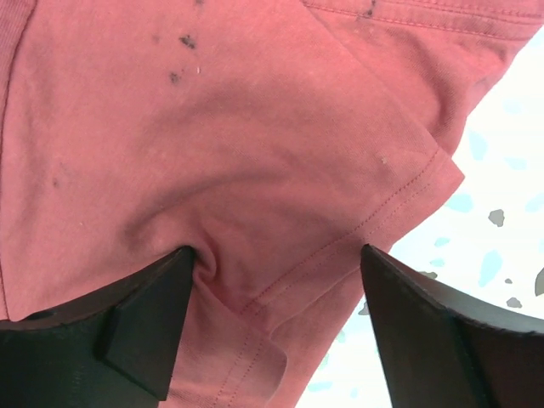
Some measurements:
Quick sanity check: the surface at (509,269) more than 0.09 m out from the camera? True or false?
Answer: True.
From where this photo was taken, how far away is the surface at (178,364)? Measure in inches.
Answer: 5.9
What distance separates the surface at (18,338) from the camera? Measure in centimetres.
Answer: 4.8
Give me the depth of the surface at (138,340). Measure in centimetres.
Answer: 8.9
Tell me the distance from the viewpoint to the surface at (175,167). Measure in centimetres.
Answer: 13.0
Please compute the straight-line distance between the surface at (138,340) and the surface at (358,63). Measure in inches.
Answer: 4.7
